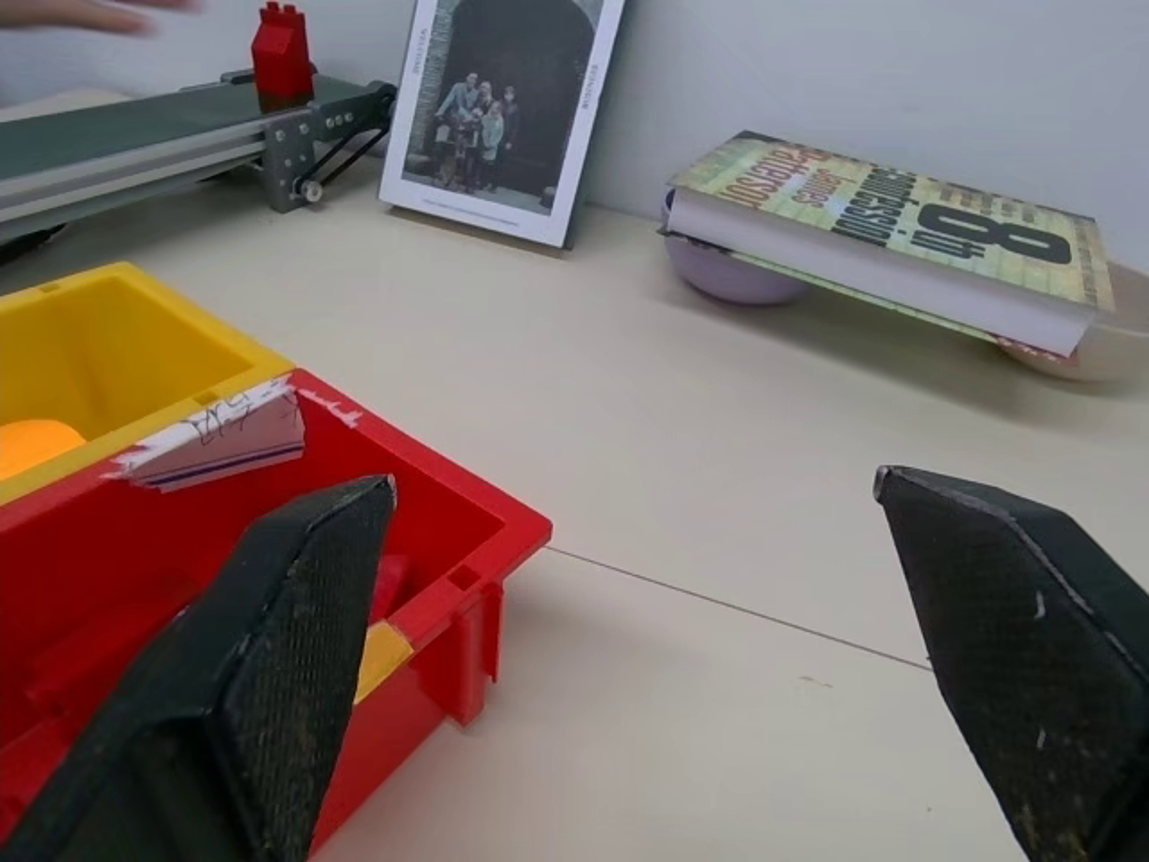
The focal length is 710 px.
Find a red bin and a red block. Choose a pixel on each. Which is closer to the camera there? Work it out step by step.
Red bin: at (433, 541), depth ≈ 24.1 cm
Red block: at (279, 45), depth ≈ 52.3 cm
Compare the depths: 24.1 < 52.3
Answer: red bin
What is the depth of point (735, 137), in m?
0.550
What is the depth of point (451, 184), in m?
0.566
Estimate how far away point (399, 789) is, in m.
0.225
